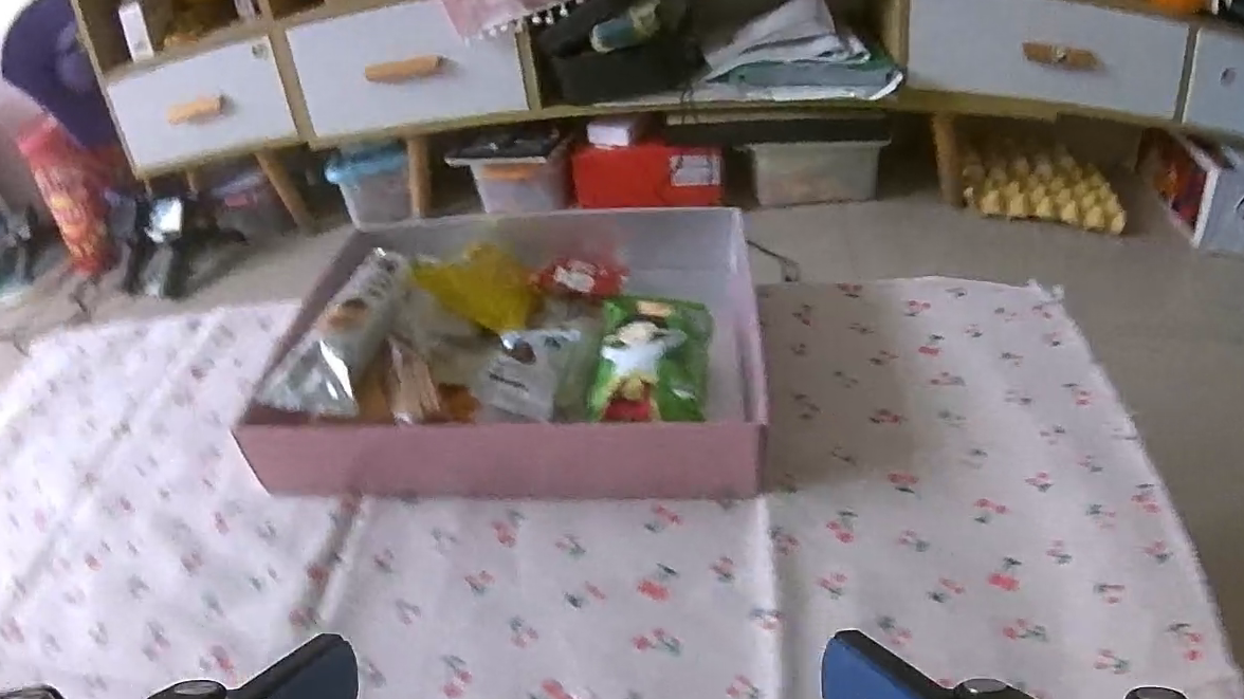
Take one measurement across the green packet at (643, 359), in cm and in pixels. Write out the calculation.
Actual size ≈ 5.1 cm
Opposite edges: (600, 357), (708, 364)
Apparent size = sqrt((708 - 600)^2 + (364 - 357)^2) = 108 px
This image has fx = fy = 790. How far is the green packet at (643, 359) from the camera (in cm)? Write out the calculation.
Distance = focal length * actual size / apparent size = 790 * 5.1 / 108 = 37.3 cm
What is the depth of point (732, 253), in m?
0.48
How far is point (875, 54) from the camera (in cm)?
98.2
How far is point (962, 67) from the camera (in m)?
0.94
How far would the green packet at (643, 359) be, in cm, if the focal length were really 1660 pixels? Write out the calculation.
Distance = focal length * actual size / apparent size = 1660 * 5.1 / 108 = 78.4 cm
